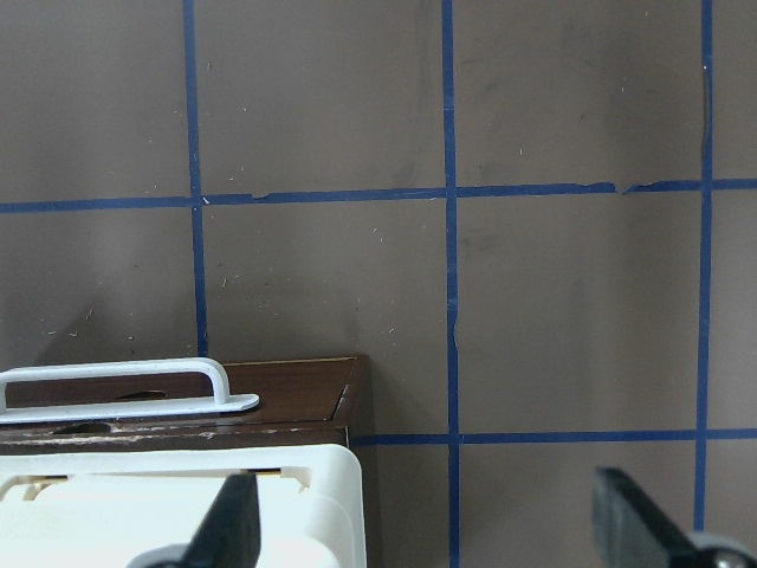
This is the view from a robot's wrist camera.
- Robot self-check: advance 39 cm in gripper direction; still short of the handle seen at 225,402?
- No.
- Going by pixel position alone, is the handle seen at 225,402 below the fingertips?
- No.
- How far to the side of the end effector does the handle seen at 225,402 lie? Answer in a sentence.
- Relative to the jaws, the side-to-side position of the handle seen at 225,402 is 12.6 cm to the left.
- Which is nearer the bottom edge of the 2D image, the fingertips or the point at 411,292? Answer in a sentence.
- The fingertips are closer to the bottom edge than the point at 411,292.
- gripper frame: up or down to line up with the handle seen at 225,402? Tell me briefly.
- Move down.
